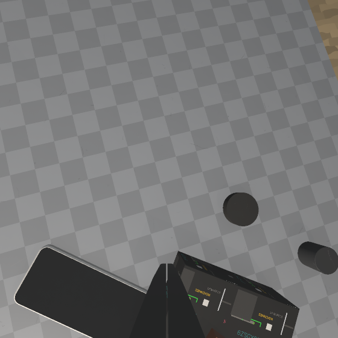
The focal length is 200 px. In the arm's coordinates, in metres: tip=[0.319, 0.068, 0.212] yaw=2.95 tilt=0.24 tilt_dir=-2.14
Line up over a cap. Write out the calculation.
Cap: at (241, 209)
Going straight down, the gripper lands at: (156, 225)
Error right in the picture ≈ 0.110 m
Error up in the picture ≈ 0.021 m
Picture right, in the arm's axes = (cos(yaw), sin(yaw)) = (cos(2.95), sin(2.95)) = (-0.982, 0.190)
Picture up, in the arm's axes = (-sin(yaw), cos(yaw)) = (-0.190, -0.982)
Move = error right × picture right + error up × picture up = 0.110 × (-0.982, 0.190) + 0.021 × (-0.190, -0.982) = (-0.112, 0.000) m
New position = tip + move = (0.319, 0.068) + (-0.112, 0.000) = (0.207, 0.068) m
Length of the move = √((-0.112)² + 0.000²) = 0.112 m
Lined up to begin with (within 0.02 m)? 0.112 ≥ 0.02, so no
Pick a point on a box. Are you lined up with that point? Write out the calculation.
Box: at (234, 302)
Going straight down, the gripper lands at: (156, 225)
Error right in the picture ≈ 0.079 m
Error up in the picture ≈ -0.072 m
Picture right, in the arm's axes = (cos(yaw), sin(yaw)) = (cos(2.95), sin(2.95)) = (-0.982, 0.190)
Picture up, in the arm's axes = (-sin(yaw), cos(yaw)) = (-0.190, -0.982)
Move = error right × picture right + error up × picture up = 0.079 × (-0.982, 0.190) + (-0.072) × (-0.190, -0.982) = (-0.064, 0.086) m
New position = tip + move = (0.319, 0.068) + (-0.064, 0.086) = (0.255, 0.154) m
Length of the move = √((-0.064)² + 0.086²) = 0.107 m
Lined up (within 0.02 m)? 0.107 ≥ 0.02, so no
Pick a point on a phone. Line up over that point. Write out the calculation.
Phone: at (80, 294)
Going straight down, the gripper lands at: (156, 225)
Error right in the picture ≈ -0.089 m
Error up in the picture ≈ -0.075 m
Picture right, in the arm's axes = (cos(yaw), sin(yaw)) = (cos(2.95), sin(2.95)) = (-0.982, 0.190)
Picture up, in the arm's axes = (-sin(yaw), cos(yaw)) = (-0.190, -0.982)
Move = error right × picture right + error up × picture up = -0.089 × (-0.982, 0.190) + (-0.075) × (-0.190, -0.982) = (0.102, 0.057) m
New position = tip + move = (0.319, 0.068) + (0.102, 0.057) = (0.421, 0.125) m
Length of the move = √(0.102² + 0.057²) = 0.117 m
Lined up to begin with (within 0.02 m)? 0.117 ≥ 0.02, so no
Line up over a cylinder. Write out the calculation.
Cylinder: at (318, 257)
Going straight down, the gripper lands at: (156, 225)
Error right in the picture ≈ 0.200 m
Error up in the picture ≈ -0.038 m
Picture right, in the arm's axes = (cos(yaw), sin(yaw)) = (cos(2.95), sin(2.95)) = (-0.982, 0.190)
Picture up, in the arm's axes = (-sin(yaw), cos(yaw)) = (-0.190, -0.982)
Move = error right × picture right + error up × picture up = 0.200 × (-0.982, 0.190) + (-0.038) × (-0.190, -0.982) = (-0.189, 0.075) m
New position = tip + move = (0.319, 0.068) + (-0.189, 0.075) = (0.130, 0.143) m
Length of the move = √((-0.189)² + 0.075²) = 0.203 m
Lined up to begin with (within 0.02 m)? 0.203 ≥ 0.02, so no
